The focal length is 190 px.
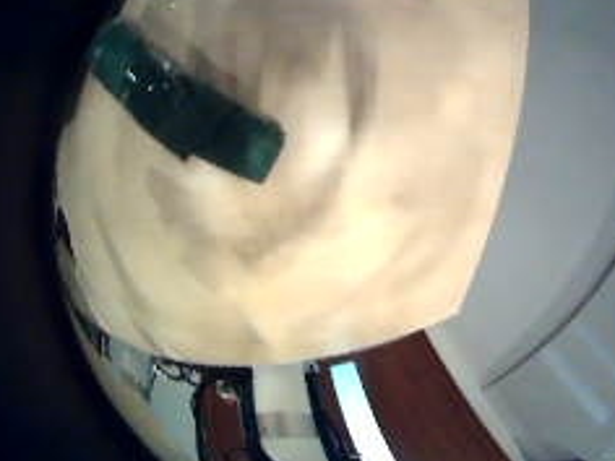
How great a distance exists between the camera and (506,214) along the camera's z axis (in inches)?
17.54

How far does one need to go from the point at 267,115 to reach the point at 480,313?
1.155m

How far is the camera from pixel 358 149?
12.5 centimetres

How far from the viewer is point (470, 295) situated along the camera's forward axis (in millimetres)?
751

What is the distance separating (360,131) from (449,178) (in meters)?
0.090

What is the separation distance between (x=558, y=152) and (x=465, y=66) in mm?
569

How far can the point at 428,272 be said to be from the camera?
0.196m

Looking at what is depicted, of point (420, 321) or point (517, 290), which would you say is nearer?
point (420, 321)

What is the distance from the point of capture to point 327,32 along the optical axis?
0.085 metres

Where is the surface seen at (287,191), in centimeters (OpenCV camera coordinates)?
(-1.4, -2.7, 14.4)

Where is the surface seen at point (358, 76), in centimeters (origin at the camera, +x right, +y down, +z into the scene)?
(2.2, -9.5, 9.8)

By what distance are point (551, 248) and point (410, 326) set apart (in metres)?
0.579

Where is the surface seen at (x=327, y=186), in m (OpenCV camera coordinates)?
(0.013, -0.031, 0.141)

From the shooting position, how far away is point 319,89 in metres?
0.106

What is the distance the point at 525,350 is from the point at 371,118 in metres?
1.096

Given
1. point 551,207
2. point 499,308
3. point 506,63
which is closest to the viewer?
point 506,63

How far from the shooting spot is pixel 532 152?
27.8cm

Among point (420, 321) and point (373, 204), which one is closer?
point (373, 204)

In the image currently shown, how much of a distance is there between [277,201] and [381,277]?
0.127 m

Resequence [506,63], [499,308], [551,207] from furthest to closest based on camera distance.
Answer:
[499,308] > [551,207] > [506,63]

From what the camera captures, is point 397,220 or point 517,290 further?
point 517,290

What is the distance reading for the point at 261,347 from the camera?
265 millimetres

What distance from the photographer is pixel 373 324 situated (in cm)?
24.6
